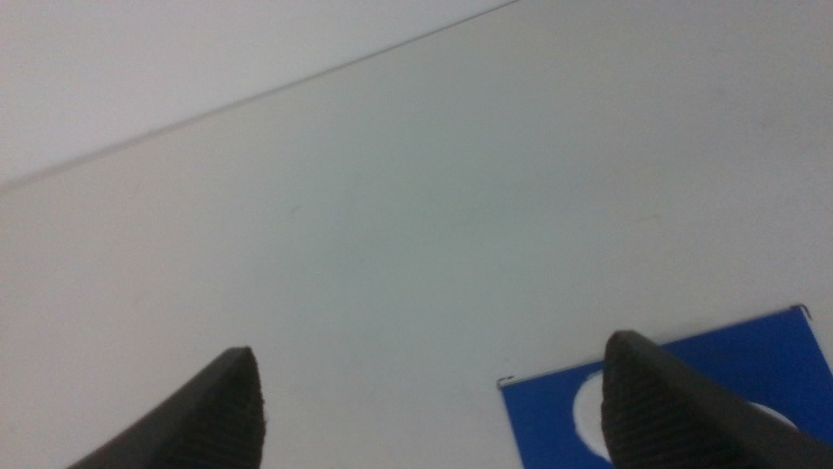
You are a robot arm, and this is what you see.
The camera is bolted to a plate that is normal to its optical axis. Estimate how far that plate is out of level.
23 deg
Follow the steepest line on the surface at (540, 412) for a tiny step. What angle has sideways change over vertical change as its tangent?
88 deg
